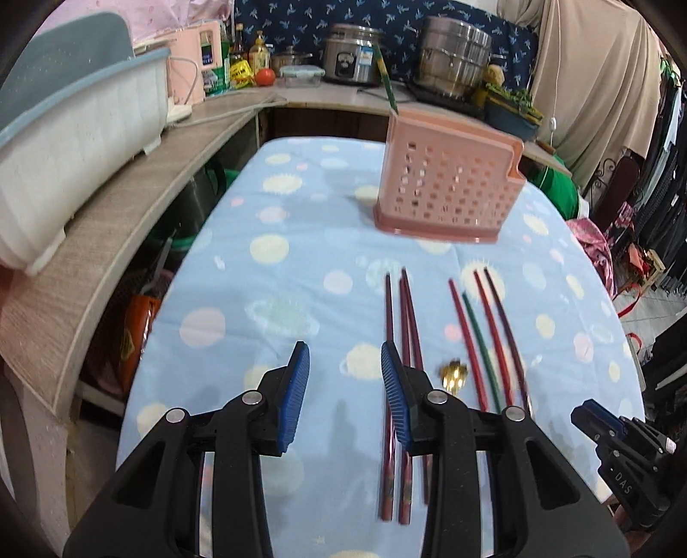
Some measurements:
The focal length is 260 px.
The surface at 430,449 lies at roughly 6.3 cm from the camera.
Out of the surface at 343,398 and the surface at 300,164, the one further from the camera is the surface at 300,164.
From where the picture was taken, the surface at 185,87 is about 44.6 cm away.
